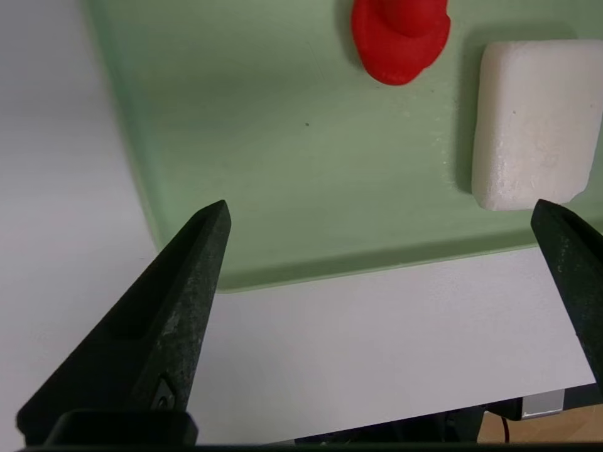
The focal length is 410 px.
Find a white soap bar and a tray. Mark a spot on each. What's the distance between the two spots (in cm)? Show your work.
White soap bar: pixel (543, 76), depth ≈ 19.1 cm
Tray: pixel (264, 126), depth ≈ 21.0 cm
Offset across the image ≈ 13.7 cm
Depth offset = 21.0 - 19.1 = 1.9 cm
Total distance = √(offset across the image² + depth offset²) = √(13.7² + 1.9²) = 13.8 cm
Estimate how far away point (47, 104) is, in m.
0.20
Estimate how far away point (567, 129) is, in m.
0.20
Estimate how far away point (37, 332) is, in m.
0.24
